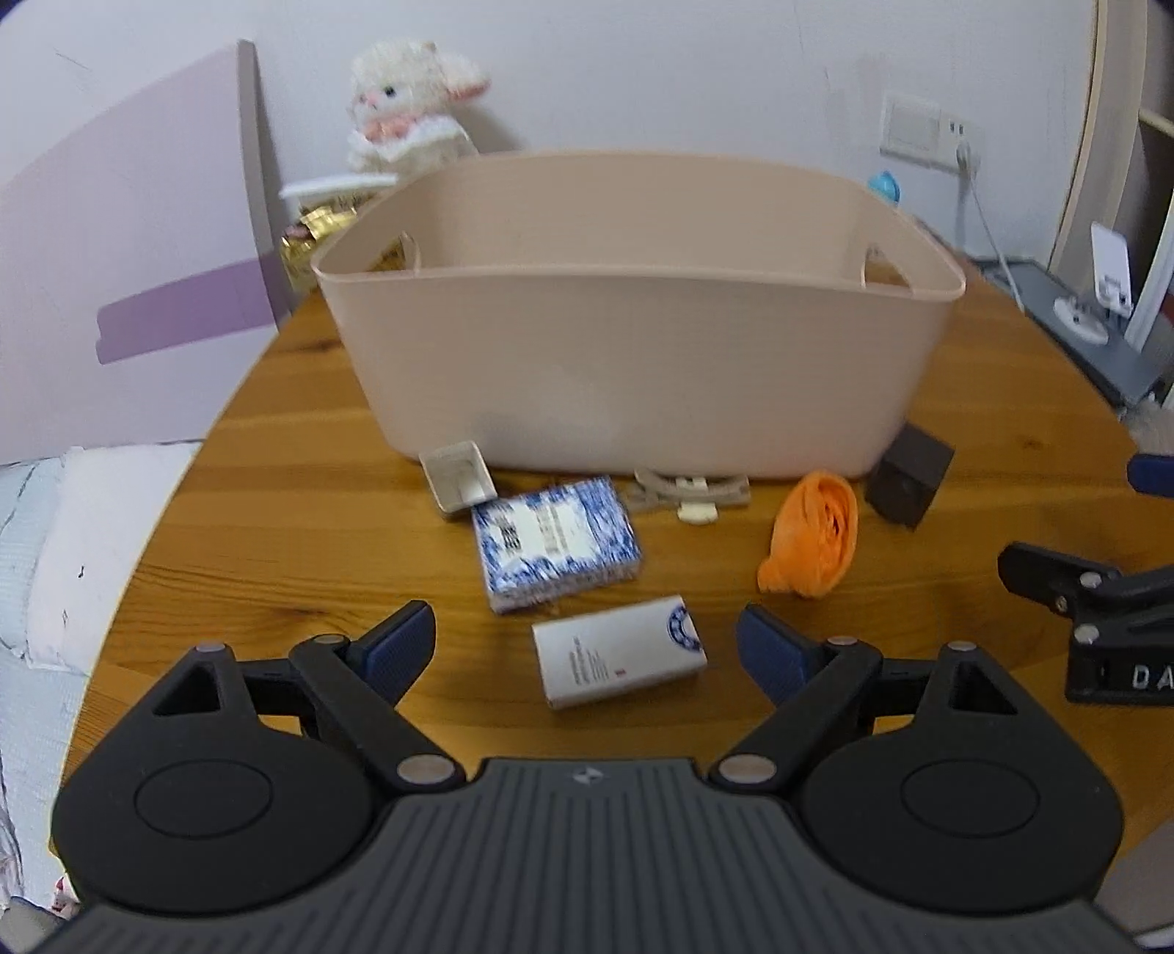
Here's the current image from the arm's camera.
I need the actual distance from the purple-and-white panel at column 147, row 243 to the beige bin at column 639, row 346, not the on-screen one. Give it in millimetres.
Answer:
726 mm
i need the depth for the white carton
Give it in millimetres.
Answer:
192 mm
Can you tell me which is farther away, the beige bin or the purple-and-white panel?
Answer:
the purple-and-white panel
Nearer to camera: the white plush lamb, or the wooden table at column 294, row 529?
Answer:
the wooden table
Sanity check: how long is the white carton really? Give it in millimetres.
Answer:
60 mm
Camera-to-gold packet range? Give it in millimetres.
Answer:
429 mm
